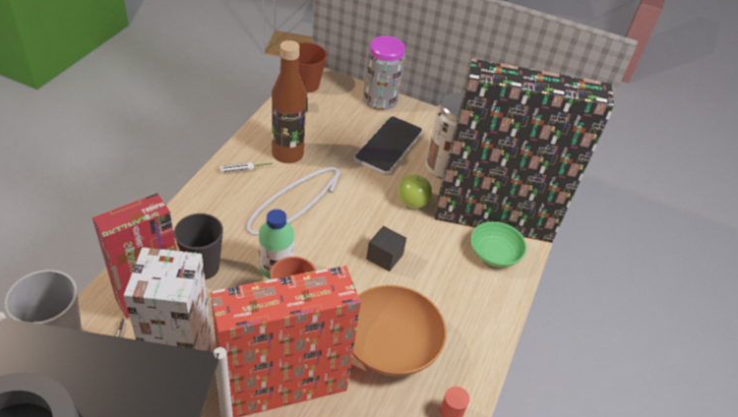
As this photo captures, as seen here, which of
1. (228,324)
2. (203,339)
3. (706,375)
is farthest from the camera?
(706,375)

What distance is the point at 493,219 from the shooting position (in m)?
1.146

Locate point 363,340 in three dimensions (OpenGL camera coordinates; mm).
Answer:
(-8, -193, -982)

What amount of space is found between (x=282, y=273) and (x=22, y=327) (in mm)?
398

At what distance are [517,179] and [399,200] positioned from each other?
0.726ft

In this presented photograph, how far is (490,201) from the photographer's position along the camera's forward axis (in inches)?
43.97

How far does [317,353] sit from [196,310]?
6.16 inches

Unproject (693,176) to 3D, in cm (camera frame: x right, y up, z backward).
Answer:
(109.4, 10.8, -229.7)

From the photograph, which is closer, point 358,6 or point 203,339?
point 203,339

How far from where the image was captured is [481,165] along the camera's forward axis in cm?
106.7

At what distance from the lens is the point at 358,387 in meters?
0.935

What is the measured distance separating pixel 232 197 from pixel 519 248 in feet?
1.621

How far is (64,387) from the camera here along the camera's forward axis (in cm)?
59.9

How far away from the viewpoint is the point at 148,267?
2.544ft

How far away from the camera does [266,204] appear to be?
115.1 cm

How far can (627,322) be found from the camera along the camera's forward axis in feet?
6.041

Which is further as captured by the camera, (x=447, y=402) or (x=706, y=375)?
(x=706, y=375)
